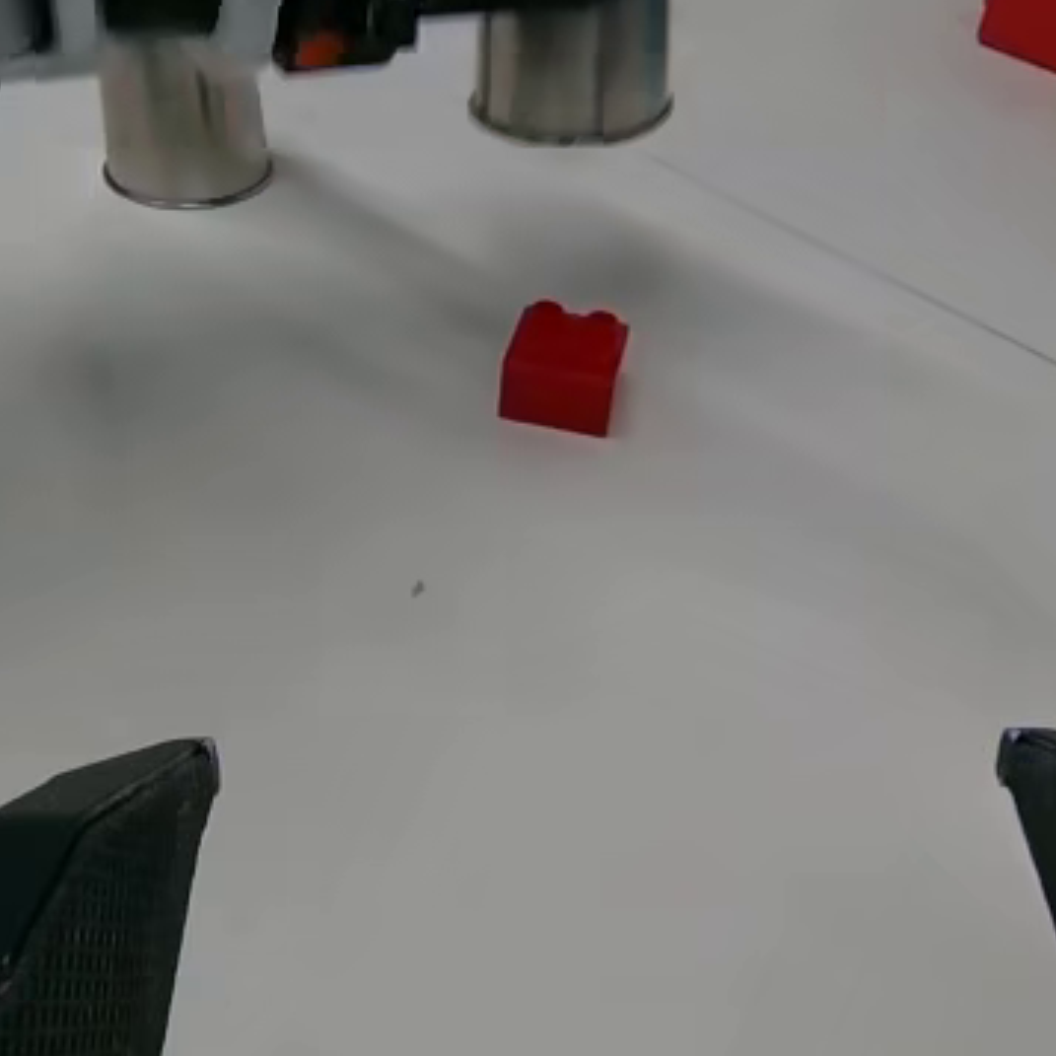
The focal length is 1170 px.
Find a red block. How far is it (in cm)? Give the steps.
Pixel: (566, 368)
Edge pixels: (505, 355), (615, 377)
Size in the image = √((615 − 505)² + (377 − 355)²) = 112 px
Actual size ≈ 3.0 cm
Depth = focal length × actual size ÷ size in the image = 1170 × 3.0 ÷ 112 = 31.3 cm
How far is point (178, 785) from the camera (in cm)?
9.3
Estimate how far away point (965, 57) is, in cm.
55.7
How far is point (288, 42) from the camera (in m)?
0.27
